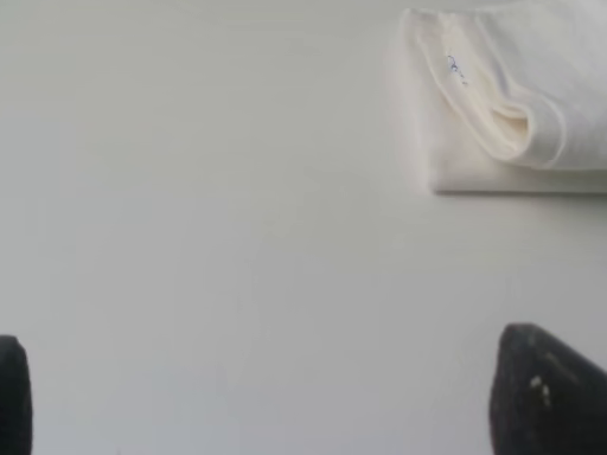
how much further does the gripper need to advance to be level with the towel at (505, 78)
14.2 inches more.
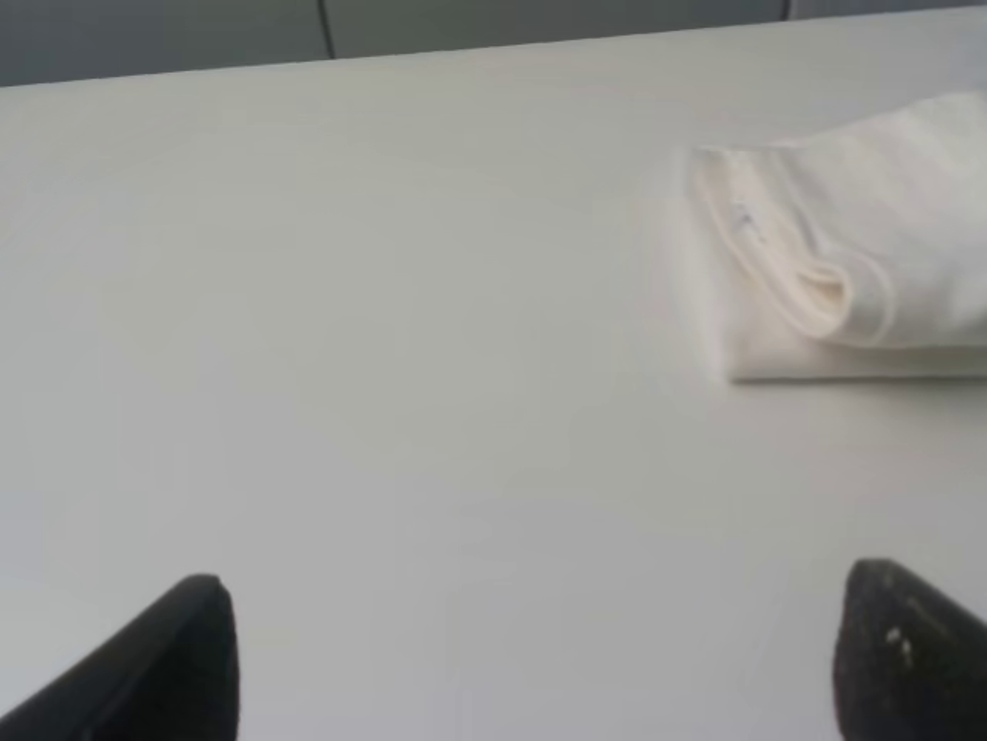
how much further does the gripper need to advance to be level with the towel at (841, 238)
14.3 inches more.
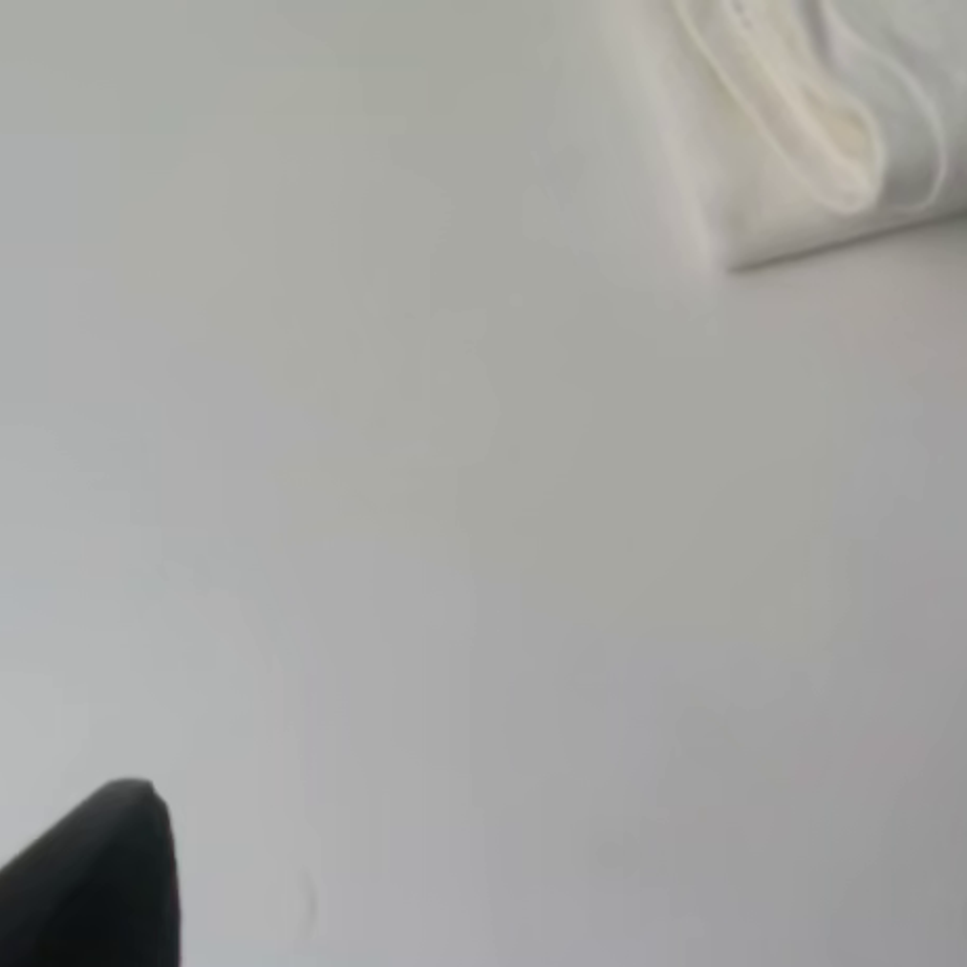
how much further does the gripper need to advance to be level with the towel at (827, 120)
12.2 inches more.
